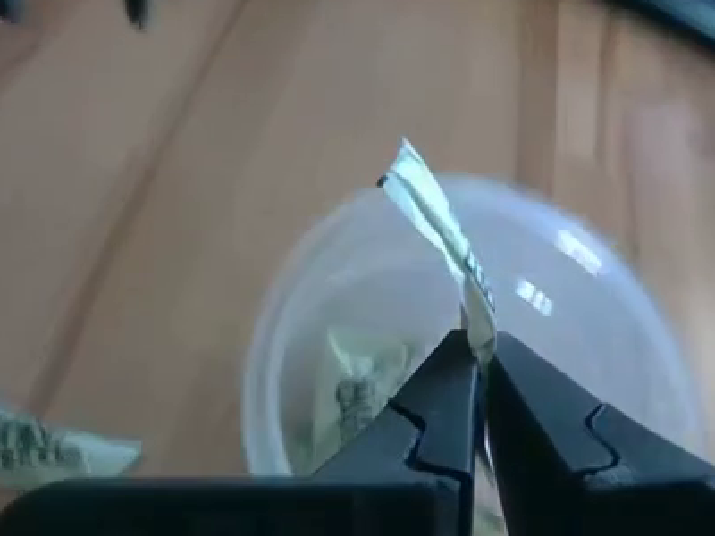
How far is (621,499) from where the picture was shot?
0.046 m

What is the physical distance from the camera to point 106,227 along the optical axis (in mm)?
204

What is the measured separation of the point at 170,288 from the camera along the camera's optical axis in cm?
20.0

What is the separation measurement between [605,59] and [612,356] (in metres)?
0.252

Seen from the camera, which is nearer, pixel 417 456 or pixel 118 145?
pixel 417 456

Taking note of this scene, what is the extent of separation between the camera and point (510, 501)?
0.276ft

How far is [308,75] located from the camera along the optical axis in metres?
0.261

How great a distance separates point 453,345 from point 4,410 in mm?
133

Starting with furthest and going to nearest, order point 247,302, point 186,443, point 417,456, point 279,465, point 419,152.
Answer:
1. point 419,152
2. point 247,302
3. point 186,443
4. point 279,465
5. point 417,456

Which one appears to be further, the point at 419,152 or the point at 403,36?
the point at 403,36

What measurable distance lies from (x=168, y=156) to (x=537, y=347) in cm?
14.8

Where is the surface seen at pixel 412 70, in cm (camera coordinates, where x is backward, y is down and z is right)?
(-28.2, -9.6, 2.7)

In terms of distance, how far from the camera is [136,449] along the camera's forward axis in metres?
0.169

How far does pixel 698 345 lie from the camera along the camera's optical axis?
0.251m

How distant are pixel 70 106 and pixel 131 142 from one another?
2.4 centimetres

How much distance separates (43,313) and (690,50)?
0.408 metres

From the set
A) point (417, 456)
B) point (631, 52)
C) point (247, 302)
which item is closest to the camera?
point (417, 456)

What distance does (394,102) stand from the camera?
26.8cm

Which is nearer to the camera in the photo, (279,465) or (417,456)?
(417,456)

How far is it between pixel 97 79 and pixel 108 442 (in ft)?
0.449

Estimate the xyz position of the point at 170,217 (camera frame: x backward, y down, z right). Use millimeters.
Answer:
(-212, -18, -64)

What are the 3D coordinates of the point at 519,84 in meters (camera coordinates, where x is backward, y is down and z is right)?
(-0.301, -0.098, 0.087)

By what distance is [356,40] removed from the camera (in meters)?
0.280
